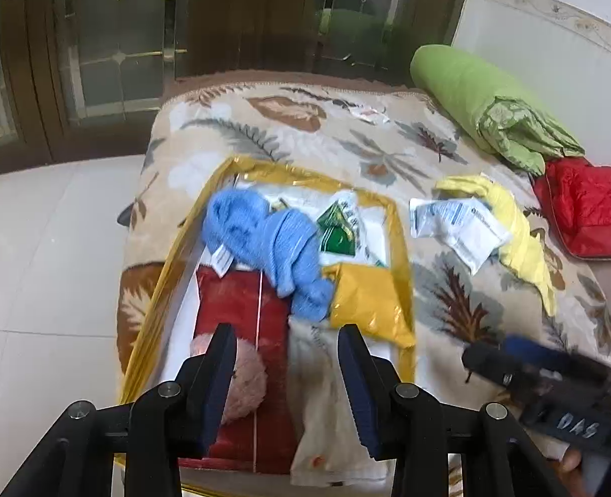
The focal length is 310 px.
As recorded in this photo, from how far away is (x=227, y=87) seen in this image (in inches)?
21.82

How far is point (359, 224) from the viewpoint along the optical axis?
0.928 ft

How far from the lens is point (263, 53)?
930 millimetres

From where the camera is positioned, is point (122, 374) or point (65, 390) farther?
point (65, 390)

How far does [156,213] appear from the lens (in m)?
0.312

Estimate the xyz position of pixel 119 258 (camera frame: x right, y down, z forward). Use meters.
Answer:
(-0.510, 0.023, 0.741)

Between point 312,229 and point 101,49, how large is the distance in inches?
43.97

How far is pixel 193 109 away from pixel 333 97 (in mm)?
295

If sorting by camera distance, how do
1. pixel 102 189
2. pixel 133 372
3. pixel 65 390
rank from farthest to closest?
pixel 102 189 > pixel 65 390 > pixel 133 372

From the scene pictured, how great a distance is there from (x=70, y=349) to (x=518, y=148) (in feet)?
3.625

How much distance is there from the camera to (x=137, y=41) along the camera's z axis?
30.50 inches

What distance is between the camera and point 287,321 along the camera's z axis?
22.1 cm

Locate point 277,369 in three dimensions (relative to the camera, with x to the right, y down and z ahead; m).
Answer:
(-0.018, 0.082, 0.197)

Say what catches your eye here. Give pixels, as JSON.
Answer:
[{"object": "yellow-trimmed clear storage bag", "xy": [400, 252]}]

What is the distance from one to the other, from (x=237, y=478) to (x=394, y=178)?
1.338 ft

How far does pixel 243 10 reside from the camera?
0.792 metres

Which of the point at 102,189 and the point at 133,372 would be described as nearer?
the point at 133,372

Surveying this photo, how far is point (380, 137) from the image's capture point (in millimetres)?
525
